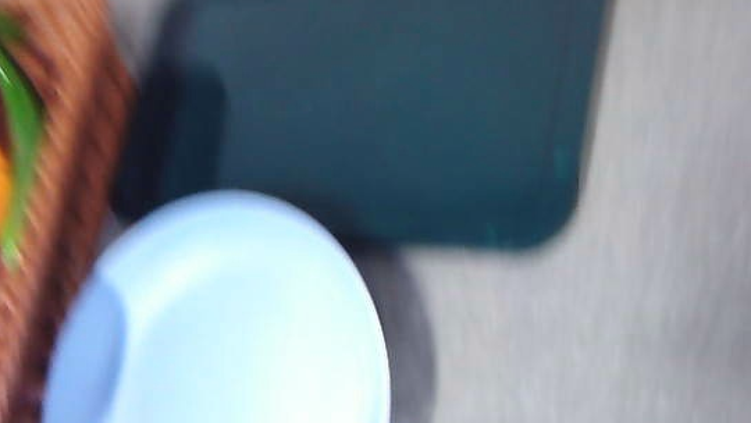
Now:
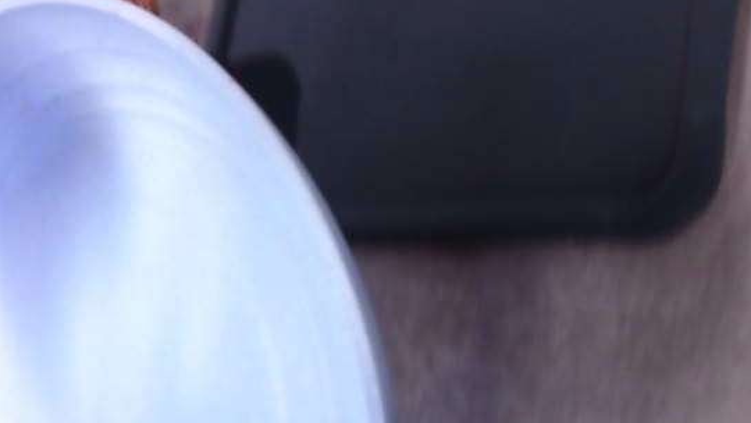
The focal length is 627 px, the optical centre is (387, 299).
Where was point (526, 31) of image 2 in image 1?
[434, 75]
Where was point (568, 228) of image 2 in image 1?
[465, 236]
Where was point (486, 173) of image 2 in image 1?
[400, 188]
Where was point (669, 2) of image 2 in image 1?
[544, 64]
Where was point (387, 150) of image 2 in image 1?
[314, 164]
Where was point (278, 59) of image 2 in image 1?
[211, 74]
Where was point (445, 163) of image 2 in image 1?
[366, 178]
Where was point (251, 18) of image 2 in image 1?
[183, 34]
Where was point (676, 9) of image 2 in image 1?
[548, 70]
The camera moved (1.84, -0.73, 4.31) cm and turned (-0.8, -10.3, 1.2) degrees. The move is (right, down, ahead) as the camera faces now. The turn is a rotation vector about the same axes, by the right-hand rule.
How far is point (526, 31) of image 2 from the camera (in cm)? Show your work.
Match in image 1: (434, 75)
Lens distortion: small
Without the rotation = (434, 75) rotated by (0.8, 10.3, -1.2) degrees = (546, 56)
Disparity in y = 56 − 31 = 25 px
Pixels from centre = 56 − 299 = -243 px
Depth = (focal length × move down − pixels from centre × move ahead) / disparity = (627 × (-0.73) − (-243) × 4.31) / 25 = (-457.71 − (-1047.33)) / 25 = 589.62 / 25 = 23.6 cm
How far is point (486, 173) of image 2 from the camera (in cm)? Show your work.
Match in image 1: (400, 188)
Lens distortion: small
Without the rotation = (400, 188) rotated by (0.8, 10.3, -1.2) degrees = (512, 175)
Disparity in x = 512 − 486 = 26 px
Pixels from centre = 512 − 387 = 125 px
Depth = (focal length × move right − pixels from centre × move ahead) / disparity = (627 × 1.84 − 125 × 4.31) / 26 = (1153.68 − 538.75) / 26 = 614.93 / 26 = 23.7 cm
